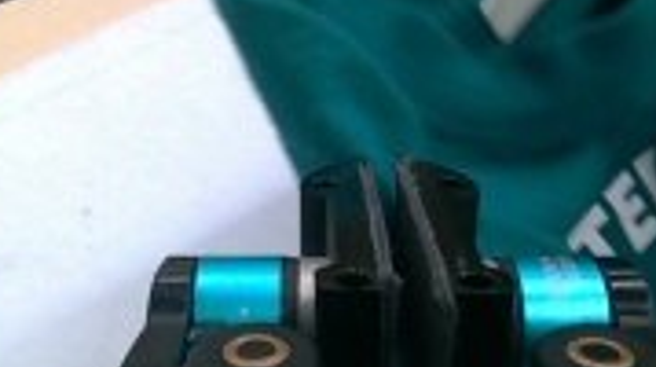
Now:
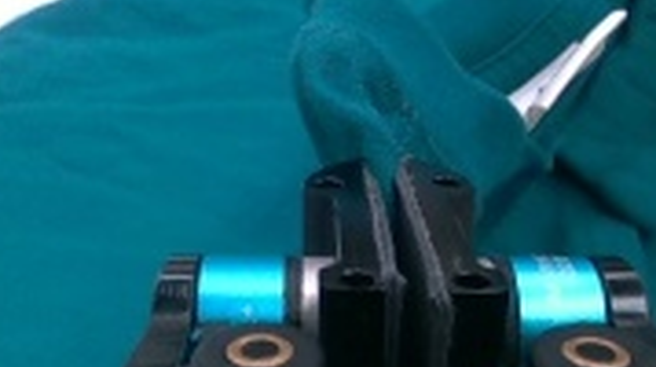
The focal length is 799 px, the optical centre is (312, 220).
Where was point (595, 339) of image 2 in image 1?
on the gripper
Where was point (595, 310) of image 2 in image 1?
on the gripper
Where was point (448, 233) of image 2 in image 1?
on the gripper
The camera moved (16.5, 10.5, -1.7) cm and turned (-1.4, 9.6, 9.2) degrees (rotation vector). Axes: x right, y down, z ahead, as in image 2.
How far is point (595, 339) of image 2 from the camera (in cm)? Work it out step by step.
Match in image 1: it moves with the camera, so can't triangulate
Estimated depth: about 7.6 cm
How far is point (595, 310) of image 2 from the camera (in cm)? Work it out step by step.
Match in image 1: it moves with the camera, so can't triangulate
Estimated depth: about 8.8 cm
